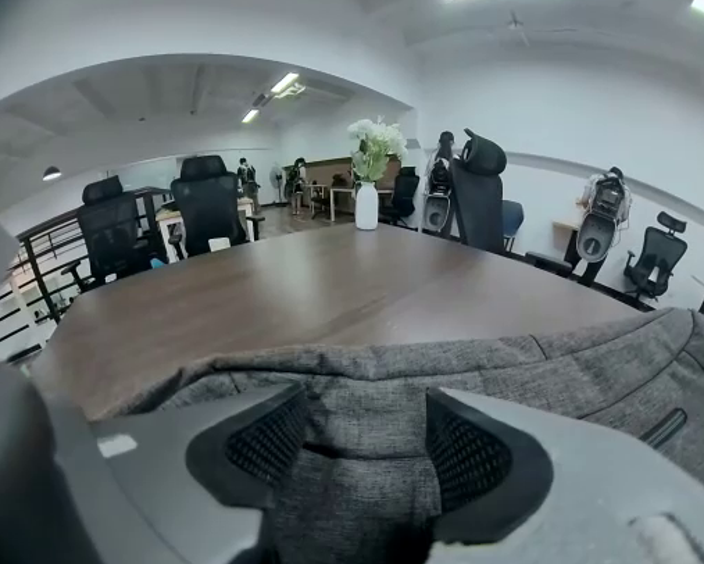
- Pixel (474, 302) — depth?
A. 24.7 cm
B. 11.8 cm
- A.
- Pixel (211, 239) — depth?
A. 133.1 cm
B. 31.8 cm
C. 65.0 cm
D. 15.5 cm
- A.
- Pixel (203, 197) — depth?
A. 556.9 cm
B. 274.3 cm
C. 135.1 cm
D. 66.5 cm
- C.
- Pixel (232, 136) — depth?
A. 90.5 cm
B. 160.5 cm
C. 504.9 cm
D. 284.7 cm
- C.
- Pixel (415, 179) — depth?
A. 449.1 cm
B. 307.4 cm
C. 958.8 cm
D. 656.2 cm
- B.
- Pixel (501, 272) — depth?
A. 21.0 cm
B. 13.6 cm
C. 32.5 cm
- C.
